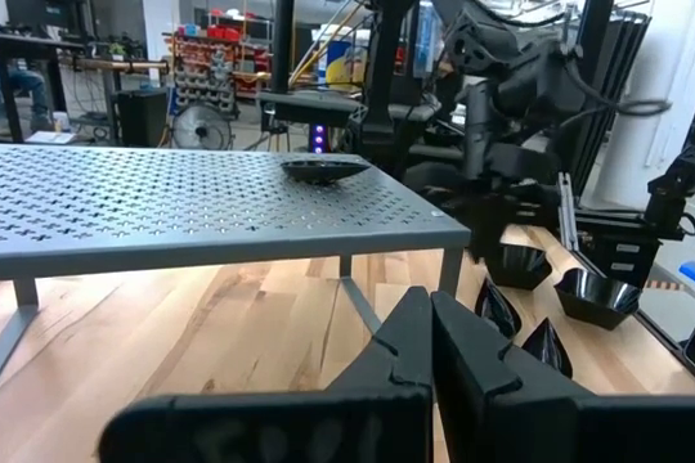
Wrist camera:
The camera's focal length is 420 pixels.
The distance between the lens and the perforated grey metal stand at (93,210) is 0.235 m.
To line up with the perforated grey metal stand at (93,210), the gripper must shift left.
